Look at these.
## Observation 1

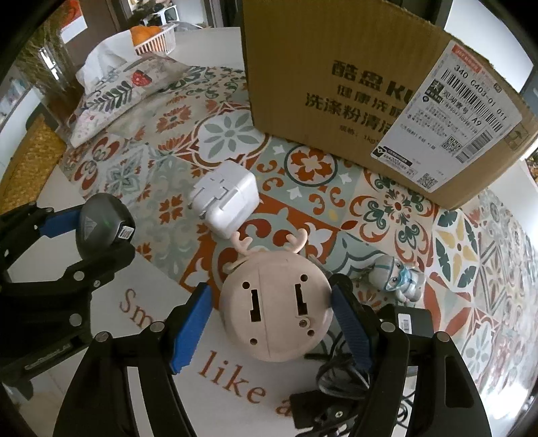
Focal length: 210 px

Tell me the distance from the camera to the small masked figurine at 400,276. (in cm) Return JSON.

{"answer_cm": 12.3}

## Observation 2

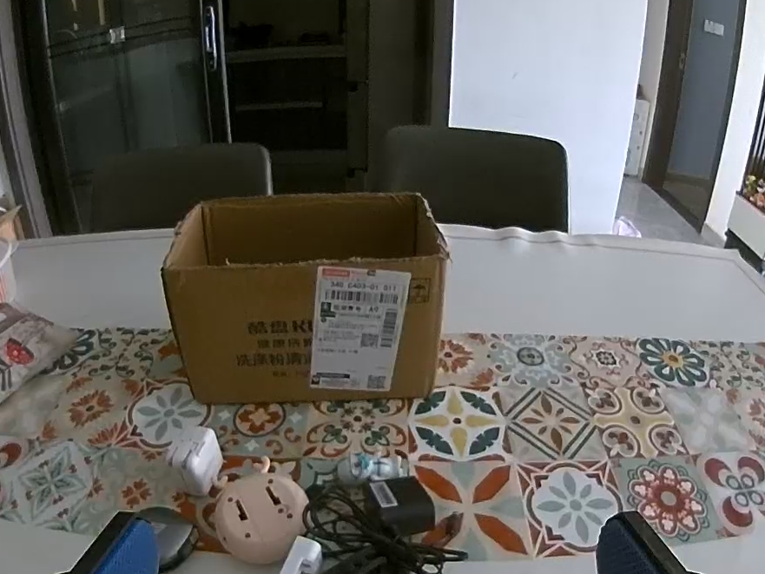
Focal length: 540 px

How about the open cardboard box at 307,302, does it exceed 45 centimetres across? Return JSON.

{"answer": false}

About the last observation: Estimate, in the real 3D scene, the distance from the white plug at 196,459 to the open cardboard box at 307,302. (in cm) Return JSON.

{"answer_cm": 15.7}

